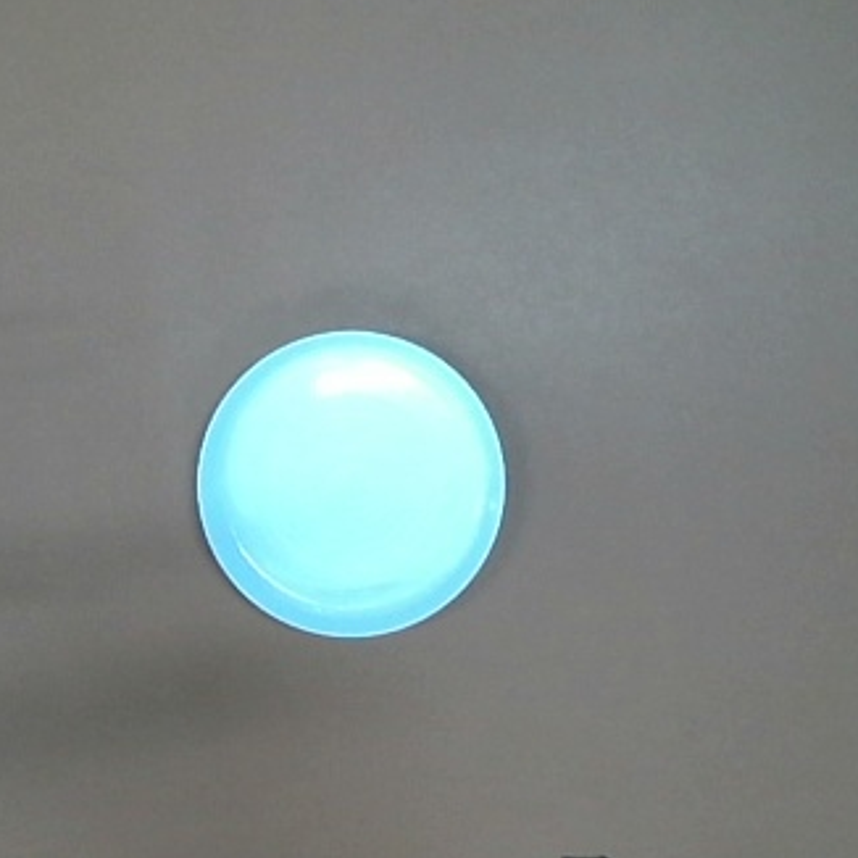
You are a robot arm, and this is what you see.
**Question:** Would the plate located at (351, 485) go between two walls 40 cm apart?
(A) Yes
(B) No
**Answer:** (A) Yes

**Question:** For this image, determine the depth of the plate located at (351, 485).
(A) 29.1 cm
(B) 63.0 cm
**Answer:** (B) 63.0 cm

